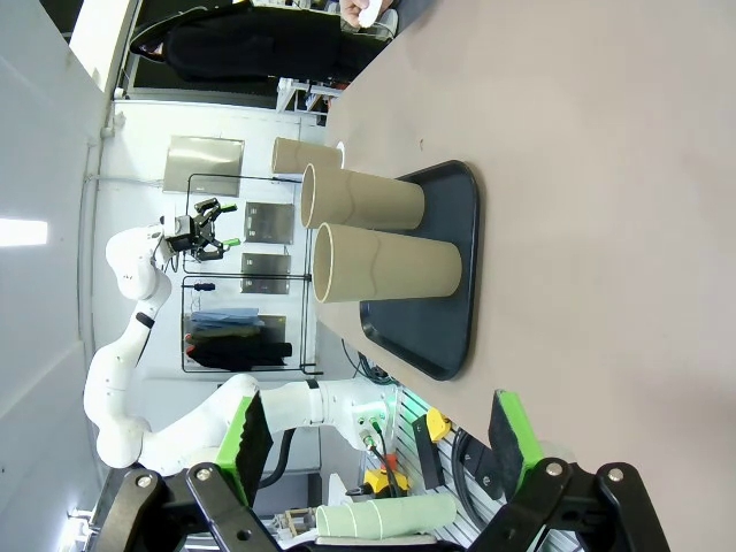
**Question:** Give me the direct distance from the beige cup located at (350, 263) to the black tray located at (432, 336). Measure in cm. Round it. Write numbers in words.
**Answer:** Eighteen centimetres.

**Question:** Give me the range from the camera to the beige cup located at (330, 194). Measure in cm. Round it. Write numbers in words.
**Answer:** Fifty centimetres.

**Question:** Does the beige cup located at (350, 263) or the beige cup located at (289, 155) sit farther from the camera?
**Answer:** The beige cup located at (289, 155).

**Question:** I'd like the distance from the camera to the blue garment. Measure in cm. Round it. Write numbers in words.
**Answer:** Three hundred ninety-one centimetres.

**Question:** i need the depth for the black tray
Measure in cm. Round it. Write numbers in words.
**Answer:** Fifty-three centimetres.

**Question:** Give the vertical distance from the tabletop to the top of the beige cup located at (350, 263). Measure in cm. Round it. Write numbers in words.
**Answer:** Sixteen centimetres.

